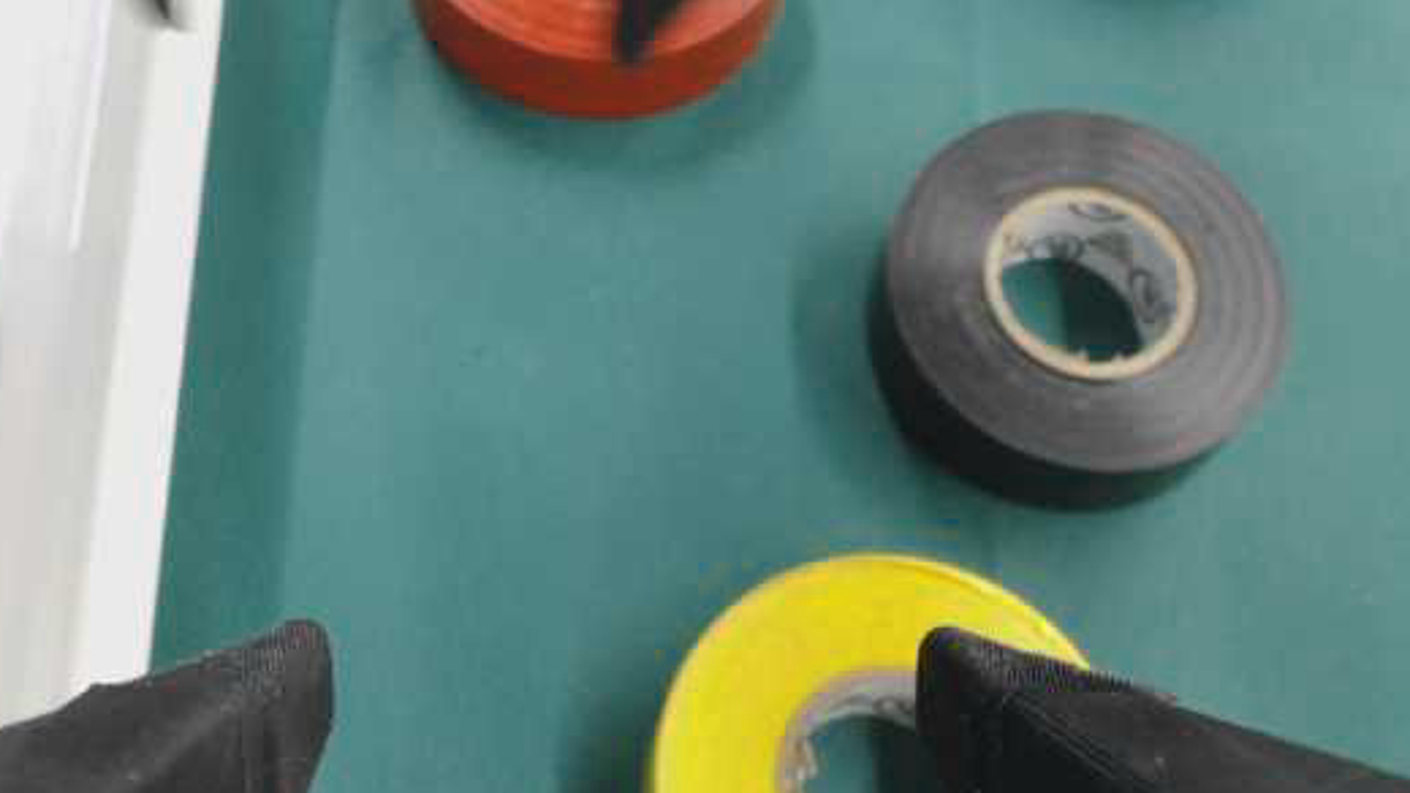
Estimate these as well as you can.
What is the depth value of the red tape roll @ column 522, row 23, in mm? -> 304 mm
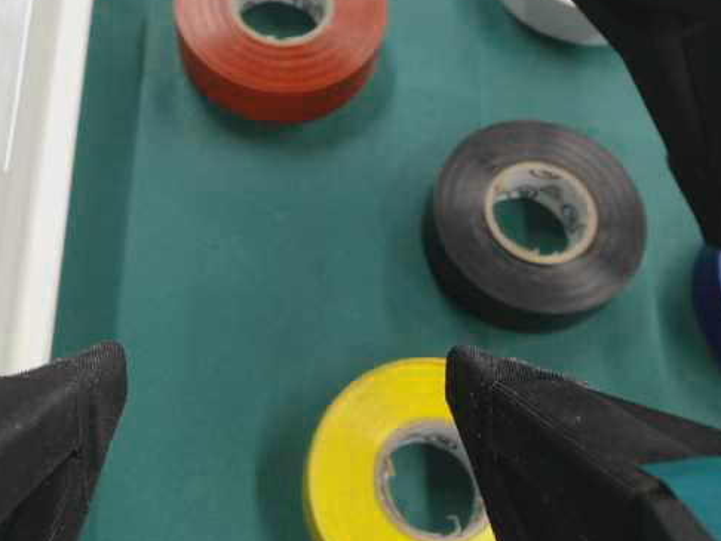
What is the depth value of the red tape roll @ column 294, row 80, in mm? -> 315 mm
